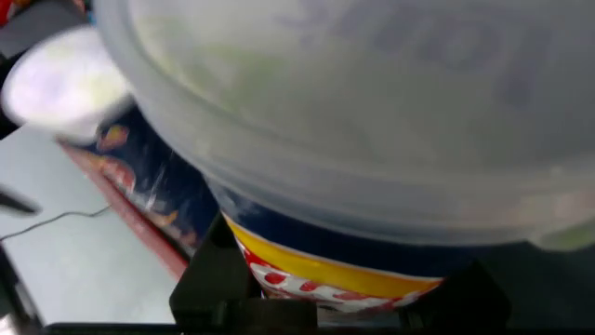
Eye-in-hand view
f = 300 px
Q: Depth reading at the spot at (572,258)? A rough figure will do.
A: The spot at (572,258) has a depth from the camera of 0.28 meters.
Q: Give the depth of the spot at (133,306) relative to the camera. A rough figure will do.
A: The spot at (133,306) sits 1.19 meters from the camera.
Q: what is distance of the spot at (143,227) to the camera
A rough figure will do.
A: In camera coordinates, the spot at (143,227) has a depth of 0.33 meters.
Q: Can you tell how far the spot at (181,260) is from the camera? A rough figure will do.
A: The distance from the camera to the spot at (181,260) comes out to 0.30 meters.
